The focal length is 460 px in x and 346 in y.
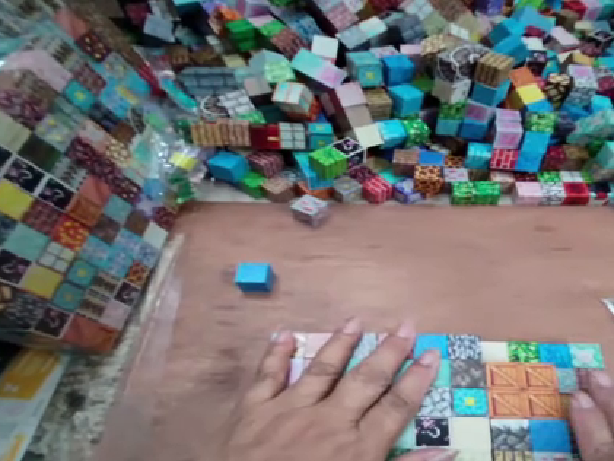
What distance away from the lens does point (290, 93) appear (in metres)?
0.362

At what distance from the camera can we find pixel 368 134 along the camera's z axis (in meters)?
0.371

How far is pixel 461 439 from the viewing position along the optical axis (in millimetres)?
213

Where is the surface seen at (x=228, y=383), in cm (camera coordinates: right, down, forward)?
(-4.5, 12.5, 28.9)

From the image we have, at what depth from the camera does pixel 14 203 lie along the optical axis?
0.907 ft

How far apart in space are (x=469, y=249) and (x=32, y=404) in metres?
0.314

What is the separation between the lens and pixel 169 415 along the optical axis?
0.928 feet

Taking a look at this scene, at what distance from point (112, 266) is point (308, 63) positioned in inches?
9.54

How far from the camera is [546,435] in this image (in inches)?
8.13

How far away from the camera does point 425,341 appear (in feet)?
0.839

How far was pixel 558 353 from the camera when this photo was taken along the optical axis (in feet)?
0.842

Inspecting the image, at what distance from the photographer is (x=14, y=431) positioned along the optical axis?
0.981 ft

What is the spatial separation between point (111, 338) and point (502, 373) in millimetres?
251

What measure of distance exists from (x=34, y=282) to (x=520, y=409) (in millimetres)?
273

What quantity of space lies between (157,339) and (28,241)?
0.107 m

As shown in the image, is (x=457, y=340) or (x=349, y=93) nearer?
(x=457, y=340)

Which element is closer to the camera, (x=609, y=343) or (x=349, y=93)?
(x=609, y=343)

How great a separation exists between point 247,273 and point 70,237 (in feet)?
0.334

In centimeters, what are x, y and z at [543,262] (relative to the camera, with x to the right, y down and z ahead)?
(18.1, 3.1, 32.3)

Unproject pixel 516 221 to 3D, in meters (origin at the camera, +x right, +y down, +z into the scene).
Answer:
(0.174, -0.011, 0.359)
